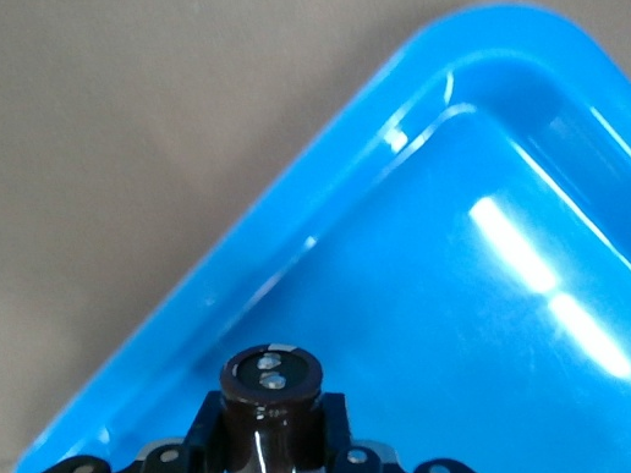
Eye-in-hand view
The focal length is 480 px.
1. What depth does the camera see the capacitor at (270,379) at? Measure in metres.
~0.140 m
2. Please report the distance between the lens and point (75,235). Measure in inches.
~7.2 in
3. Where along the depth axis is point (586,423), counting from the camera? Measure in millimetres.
~184 mm
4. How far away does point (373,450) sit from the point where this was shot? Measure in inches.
~4.7 in
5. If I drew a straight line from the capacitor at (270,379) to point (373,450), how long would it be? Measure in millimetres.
~37 mm
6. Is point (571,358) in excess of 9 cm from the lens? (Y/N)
Y
